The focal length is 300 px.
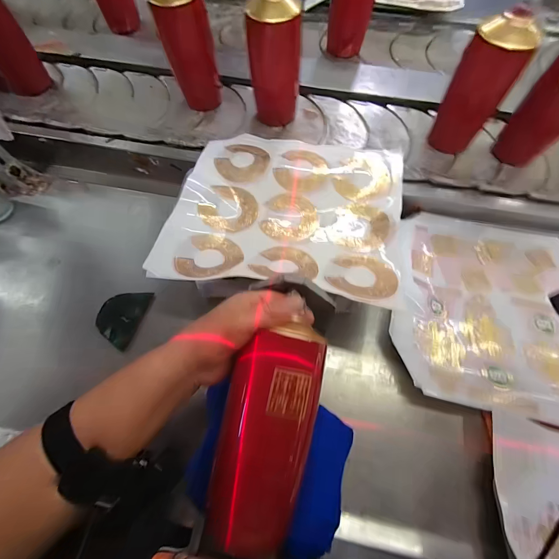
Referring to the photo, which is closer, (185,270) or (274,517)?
(274,517)

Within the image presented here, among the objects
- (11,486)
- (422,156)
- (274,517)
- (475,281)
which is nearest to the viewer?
(11,486)

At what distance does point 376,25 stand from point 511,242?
24.83 inches

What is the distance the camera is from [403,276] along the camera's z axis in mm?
424

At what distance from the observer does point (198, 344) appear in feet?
0.819

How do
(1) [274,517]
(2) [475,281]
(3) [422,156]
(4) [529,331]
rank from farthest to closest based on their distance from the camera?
(3) [422,156], (2) [475,281], (4) [529,331], (1) [274,517]

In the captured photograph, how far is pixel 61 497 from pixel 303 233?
357mm

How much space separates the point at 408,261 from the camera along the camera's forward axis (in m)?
0.438

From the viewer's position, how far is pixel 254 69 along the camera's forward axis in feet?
1.531

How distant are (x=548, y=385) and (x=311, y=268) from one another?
0.309 m

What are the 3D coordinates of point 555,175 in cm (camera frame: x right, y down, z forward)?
(46.7, -17.6, 51.1)

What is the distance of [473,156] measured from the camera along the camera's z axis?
1.731 feet

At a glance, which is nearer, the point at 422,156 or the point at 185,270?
the point at 185,270

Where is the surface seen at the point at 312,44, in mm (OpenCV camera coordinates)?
(72, -510, 655)

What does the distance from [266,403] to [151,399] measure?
0.094 metres

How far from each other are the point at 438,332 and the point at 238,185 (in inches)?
13.76

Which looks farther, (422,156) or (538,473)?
(422,156)

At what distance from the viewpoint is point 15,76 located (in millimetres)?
553

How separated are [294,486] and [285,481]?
0.50 inches

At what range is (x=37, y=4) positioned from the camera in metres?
0.724

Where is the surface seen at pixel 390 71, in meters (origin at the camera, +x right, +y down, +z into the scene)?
(0.222, -0.417, 0.605)

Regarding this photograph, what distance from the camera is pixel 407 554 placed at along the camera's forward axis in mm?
305

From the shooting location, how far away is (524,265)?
0.448m
